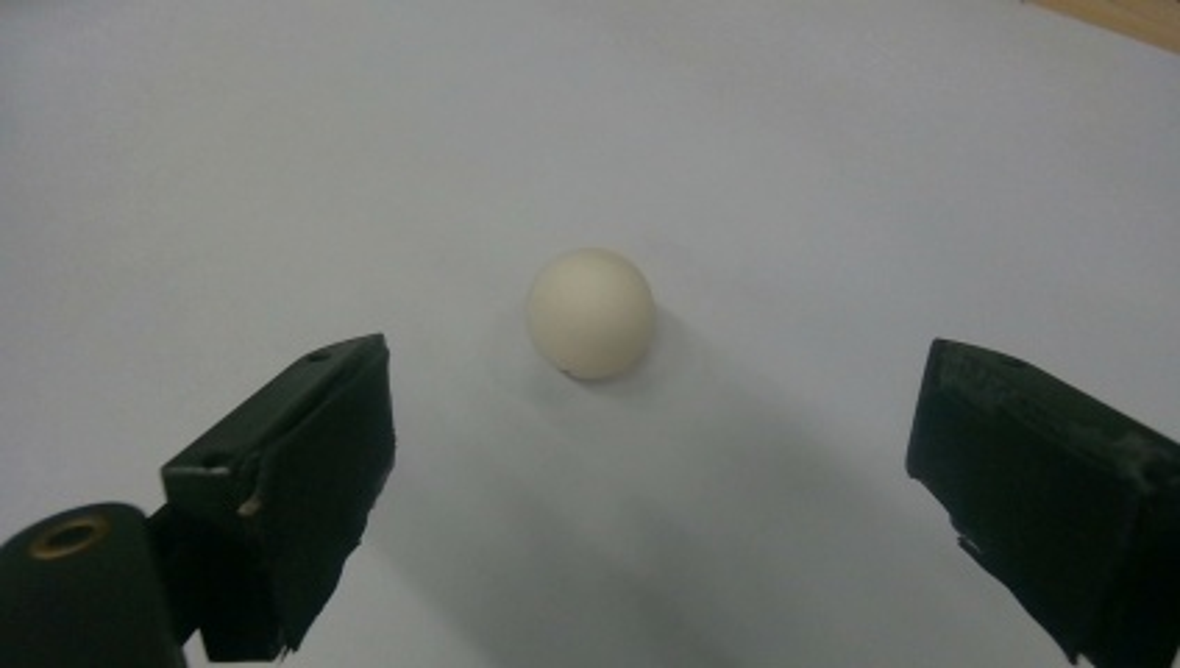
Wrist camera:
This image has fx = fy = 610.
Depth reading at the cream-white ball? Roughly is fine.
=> 175 mm
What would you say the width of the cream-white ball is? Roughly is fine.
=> 38 mm
